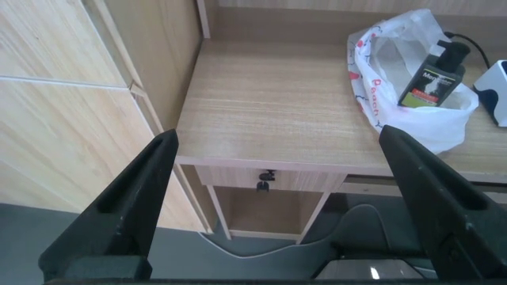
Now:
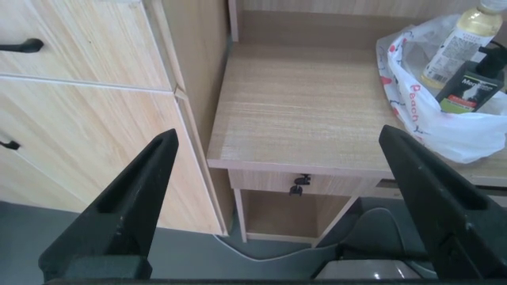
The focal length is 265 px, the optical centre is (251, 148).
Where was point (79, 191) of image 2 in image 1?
[58, 189]
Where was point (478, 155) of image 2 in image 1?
[439, 149]
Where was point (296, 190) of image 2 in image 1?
[262, 186]
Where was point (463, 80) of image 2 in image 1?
[424, 74]
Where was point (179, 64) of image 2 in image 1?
[131, 60]
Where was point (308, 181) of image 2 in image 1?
[273, 177]
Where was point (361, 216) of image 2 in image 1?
[346, 213]
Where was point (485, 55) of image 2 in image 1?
[444, 48]
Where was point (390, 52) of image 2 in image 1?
[357, 47]
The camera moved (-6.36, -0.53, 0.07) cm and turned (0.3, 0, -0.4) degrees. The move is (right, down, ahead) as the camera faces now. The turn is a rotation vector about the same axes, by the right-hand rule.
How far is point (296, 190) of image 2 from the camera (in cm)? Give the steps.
Match in image 1: (262, 186)
Lens distortion: small
Without the rotation = (262, 186) rotated by (-0.3, 0, 0.4) degrees = (262, 187)
Shift in x = 262 - 296 = -34 px
Pixels from centre = 262 - 251 = 11 px
Depth = (focal length × move right - pixels from centre × move ahead) / shift = (265 × (-6.36) - 11 × 0.07) / (-34) = (-1685.4 - 0.77) / (-34) = -1686.17 / (-34) = 49.6 cm
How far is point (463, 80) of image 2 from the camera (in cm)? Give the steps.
Match in image 1: (424, 74)
Lens distortion: small
Without the rotation = (424, 74) rotated by (-0.3, 0, 0.4) degrees = (424, 77)
Shift in x = 424 - 463 = -39 px
Pixels from centre = 424 - 251 = 173 px
Depth = (focal length × move right - pixels from centre × move ahead) / shift = (265 × (-6.36) - 173 × 0.07) / (-39) = (-1685.4 - 12.11) / (-39) = -1697.51 / (-39) = 43.5 cm
